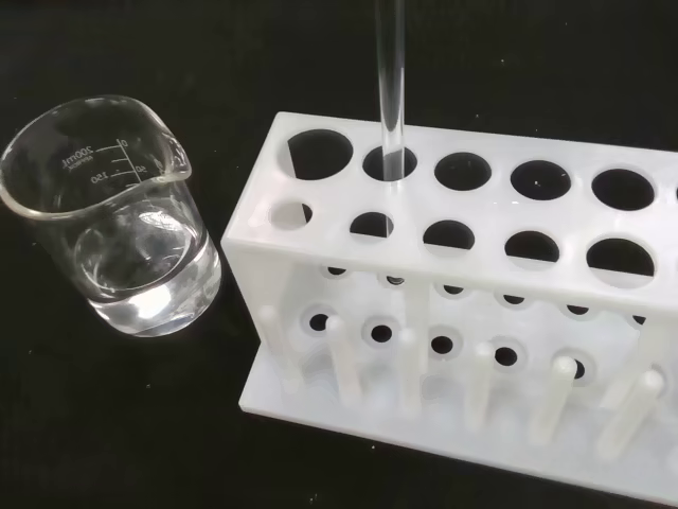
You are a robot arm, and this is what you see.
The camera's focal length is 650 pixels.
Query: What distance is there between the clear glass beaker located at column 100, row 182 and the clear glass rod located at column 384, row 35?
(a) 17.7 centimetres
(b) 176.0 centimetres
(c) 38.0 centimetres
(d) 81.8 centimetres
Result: (a)
